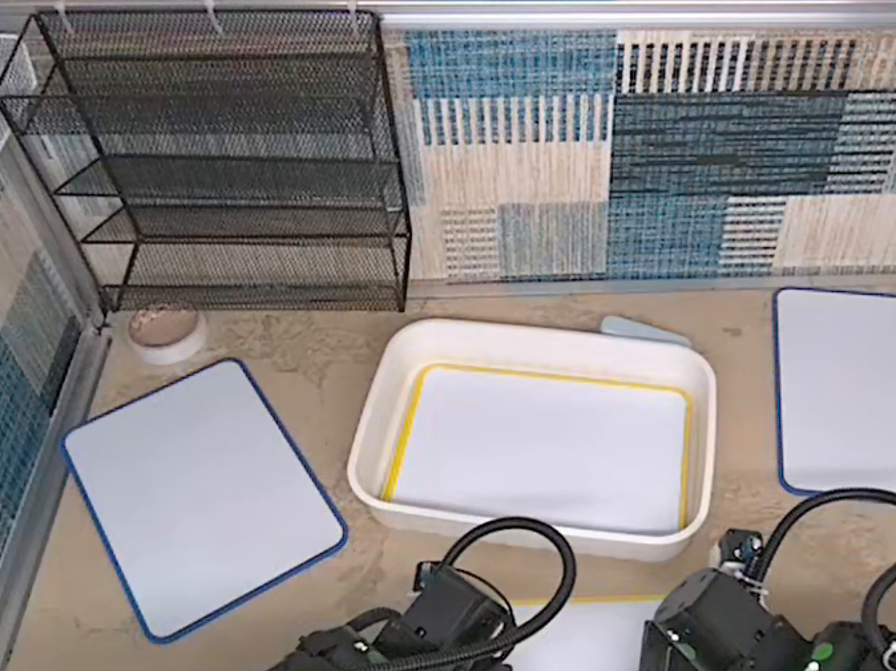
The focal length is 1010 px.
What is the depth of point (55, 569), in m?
1.003
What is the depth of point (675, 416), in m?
1.089
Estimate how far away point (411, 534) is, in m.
0.993
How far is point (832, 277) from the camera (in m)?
1.277
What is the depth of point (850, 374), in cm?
114.5
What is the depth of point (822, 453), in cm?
107.7
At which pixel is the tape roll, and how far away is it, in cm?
(165, 334), 118.6 cm
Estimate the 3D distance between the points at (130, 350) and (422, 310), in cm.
33.8
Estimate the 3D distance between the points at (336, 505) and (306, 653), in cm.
41.6
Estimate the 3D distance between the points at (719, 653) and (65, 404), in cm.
86.5
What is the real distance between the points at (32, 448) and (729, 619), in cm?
84.1
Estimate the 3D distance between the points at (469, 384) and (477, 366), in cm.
2.3
